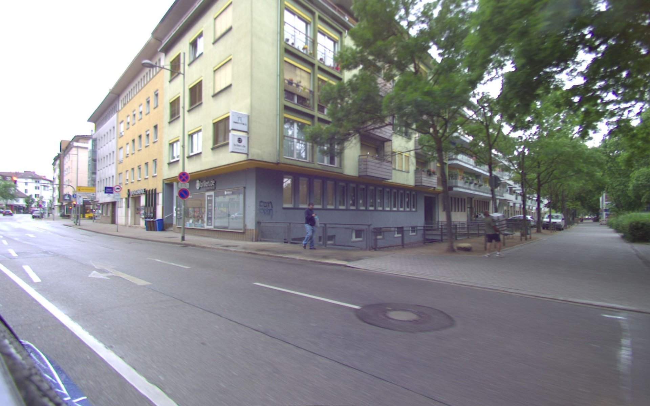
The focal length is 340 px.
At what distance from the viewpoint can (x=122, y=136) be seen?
3941 centimetres

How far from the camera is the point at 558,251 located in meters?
14.7

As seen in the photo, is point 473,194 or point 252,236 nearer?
point 252,236

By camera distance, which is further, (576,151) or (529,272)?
(576,151)

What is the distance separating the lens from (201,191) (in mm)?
21764

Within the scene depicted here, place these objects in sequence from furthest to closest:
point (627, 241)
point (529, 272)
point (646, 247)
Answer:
point (627, 241) > point (646, 247) > point (529, 272)

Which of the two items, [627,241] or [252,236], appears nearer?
[252,236]

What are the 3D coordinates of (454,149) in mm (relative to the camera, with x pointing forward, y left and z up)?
(18413, -7321, 2808)

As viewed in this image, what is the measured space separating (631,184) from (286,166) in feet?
214

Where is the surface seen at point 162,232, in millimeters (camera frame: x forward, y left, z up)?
(26940, 12544, -2363)

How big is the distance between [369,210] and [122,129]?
101 feet

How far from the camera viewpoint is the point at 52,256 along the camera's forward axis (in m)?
11.8

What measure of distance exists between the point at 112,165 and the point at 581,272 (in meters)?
46.3

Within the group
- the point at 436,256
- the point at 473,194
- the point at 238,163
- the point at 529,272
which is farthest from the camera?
the point at 473,194

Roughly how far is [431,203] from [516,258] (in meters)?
25.4

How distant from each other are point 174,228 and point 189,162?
22.9ft

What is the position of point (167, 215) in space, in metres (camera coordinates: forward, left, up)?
(27.43, 12.36, -1.06)

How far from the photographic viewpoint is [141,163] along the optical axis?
3221 cm

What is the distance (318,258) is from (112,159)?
133 feet

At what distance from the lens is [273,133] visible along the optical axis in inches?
651

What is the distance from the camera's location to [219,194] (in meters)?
19.5

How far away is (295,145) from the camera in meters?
17.9

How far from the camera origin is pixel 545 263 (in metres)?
10.9
